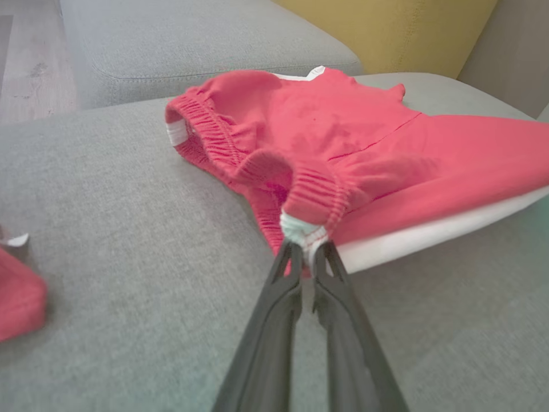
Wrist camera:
Give me the range from the camera to the spot at [166, 179].

Around 207 mm.

Check whether the distance from the camera to the spot at [452, 15] is below 1200 mm.

Yes.

Does the camera see the spot at [87, 155] from a shorter distance than the spot at [101, 347]?

No.

How distant is the spot at [101, 347] from the spot at [537, 49]?

Looks like 964 mm.

